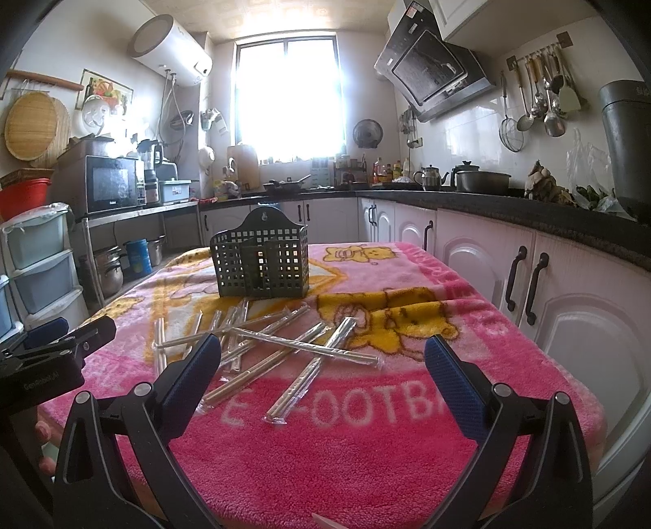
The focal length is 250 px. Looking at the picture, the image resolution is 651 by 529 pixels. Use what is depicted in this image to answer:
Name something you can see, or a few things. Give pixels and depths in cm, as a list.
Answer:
- chopsticks (285, 346): 29.7 cm
- holder (261, 261): 43.5 cm

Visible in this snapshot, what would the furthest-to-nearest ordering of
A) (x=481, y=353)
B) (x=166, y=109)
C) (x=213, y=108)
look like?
(x=213, y=108) > (x=166, y=109) > (x=481, y=353)

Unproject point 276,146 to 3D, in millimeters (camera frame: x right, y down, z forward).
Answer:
(-471, -1220, 2277)

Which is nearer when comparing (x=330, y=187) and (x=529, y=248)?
(x=529, y=248)

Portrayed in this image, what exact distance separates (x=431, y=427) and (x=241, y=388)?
0.184 meters

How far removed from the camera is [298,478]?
5.14 inches

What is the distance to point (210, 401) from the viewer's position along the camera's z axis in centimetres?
20.2

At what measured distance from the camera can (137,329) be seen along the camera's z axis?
326 millimetres

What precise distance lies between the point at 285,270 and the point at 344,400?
0.862 feet

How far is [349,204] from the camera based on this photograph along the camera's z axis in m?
1.842

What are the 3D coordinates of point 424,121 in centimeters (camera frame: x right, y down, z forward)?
(75.3, -109.1, 151.4)

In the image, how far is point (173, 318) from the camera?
372 mm

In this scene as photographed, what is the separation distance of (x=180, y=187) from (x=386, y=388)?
1862 mm

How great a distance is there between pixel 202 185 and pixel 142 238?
762 millimetres

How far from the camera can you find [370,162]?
7.350 ft

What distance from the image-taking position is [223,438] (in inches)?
6.39

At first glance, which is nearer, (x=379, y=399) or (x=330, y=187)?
(x=379, y=399)

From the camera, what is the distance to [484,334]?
280 millimetres
